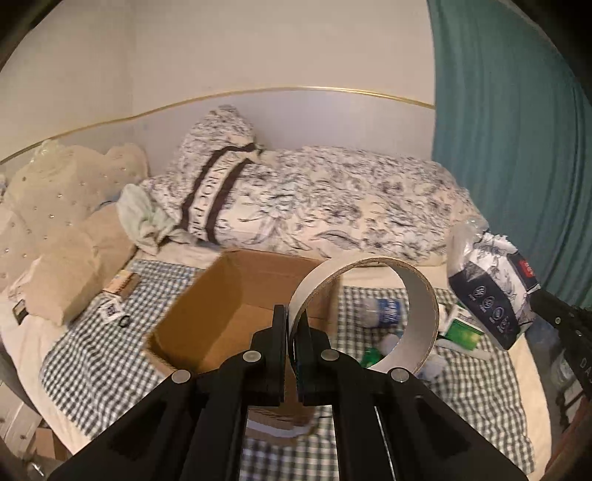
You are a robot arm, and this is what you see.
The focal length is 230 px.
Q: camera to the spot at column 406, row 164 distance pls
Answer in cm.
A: Its depth is about 77 centimetres.
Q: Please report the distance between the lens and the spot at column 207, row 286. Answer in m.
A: 0.39 metres.
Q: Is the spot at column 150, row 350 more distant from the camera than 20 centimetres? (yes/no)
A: Yes.
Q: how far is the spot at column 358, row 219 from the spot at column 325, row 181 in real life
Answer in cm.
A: Roughly 17 centimetres.
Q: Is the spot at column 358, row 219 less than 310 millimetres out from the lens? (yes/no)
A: No.
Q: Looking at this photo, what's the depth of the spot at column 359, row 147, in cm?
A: Depth: 113 centimetres.
